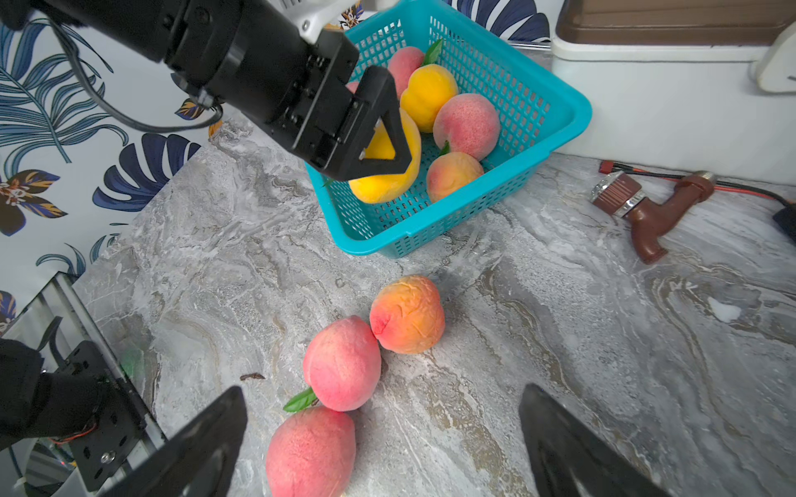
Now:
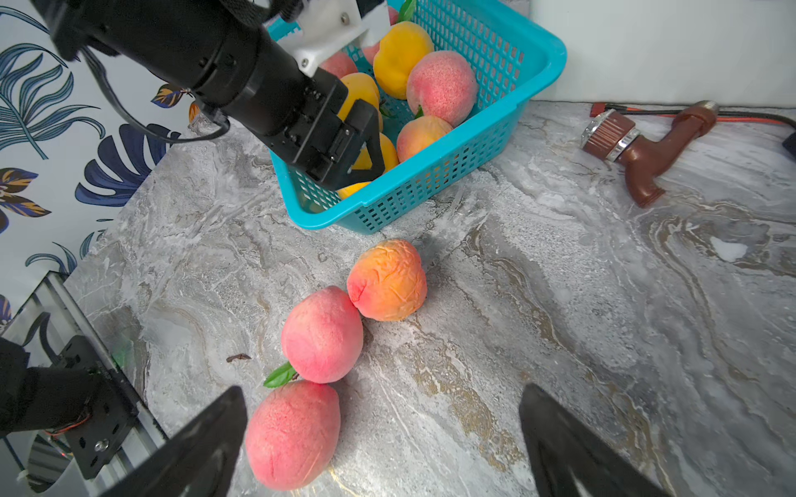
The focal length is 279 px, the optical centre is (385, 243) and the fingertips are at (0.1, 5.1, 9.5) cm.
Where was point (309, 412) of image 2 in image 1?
[330, 440]
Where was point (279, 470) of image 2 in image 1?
[299, 496]
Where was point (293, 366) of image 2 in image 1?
[315, 393]
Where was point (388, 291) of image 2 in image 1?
[411, 326]
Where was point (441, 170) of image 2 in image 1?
[468, 209]
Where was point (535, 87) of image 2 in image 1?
[563, 138]
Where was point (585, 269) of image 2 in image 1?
[592, 317]
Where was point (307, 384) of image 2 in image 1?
[327, 412]
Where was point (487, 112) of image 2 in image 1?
[520, 158]
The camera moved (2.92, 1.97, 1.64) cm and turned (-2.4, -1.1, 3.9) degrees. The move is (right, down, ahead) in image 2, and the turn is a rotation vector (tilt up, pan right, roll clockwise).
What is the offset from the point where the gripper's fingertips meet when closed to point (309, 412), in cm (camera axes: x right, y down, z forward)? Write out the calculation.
In image 1: (330, 440)
Lens distortion: small
With the camera's turn undone = (330, 440) rotated by (2.4, 1.1, -3.9) degrees = (350, 425)
Disparity in x = 350 - 309 = 41 px
Pixels from centre = 350 - 385 = -35 px
Depth = (focal length * move right - pixels from centre * move ahead) / disparity = (279 * 2.92 - (-35) * 1.64) / 41 = (814.68 - (-57.4)) / 41 = 872.08 / 41 = 21.3 cm
Right of the camera: about -5.8 cm
Down from the camera: about 12.1 cm
From the fingertips = (right, down, depth) - fingertips = (-5.8, 12.1, 21.3) - (0.1, 5.1, 9.5) = (-5.9, 7.0, 11.8) cm
Would the fingertips close on that exact spot? no
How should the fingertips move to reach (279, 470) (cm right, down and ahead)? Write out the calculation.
In image 1: (299, 496)
Lens distortion: small
With the camera's turn undone = (299, 496) rotated by (2.4, 1.1, -3.9) degrees = (324, 479)
Disparity in x = 324 - 279 = 45 px
Pixels from centre = 324 - 385 = -61 px
Depth = (focal length * move right - pixels from centre * move ahead) / disparity = (279 * 2.92 - (-61) * 1.64) / 45 = (814.68 - (-100.04)) / 45 = 914.72 / 45 = 20.3 cm
Right of the camera: about -7.8 cm
Down from the camera: about 15.5 cm
From the fingertips = (right, down, depth) - fingertips = (-7.8, 15.5, 20.3) - (0.1, 5.1, 9.5) = (-7.9, 10.4, 10.8) cm
Would the fingertips close on that exact spot? no
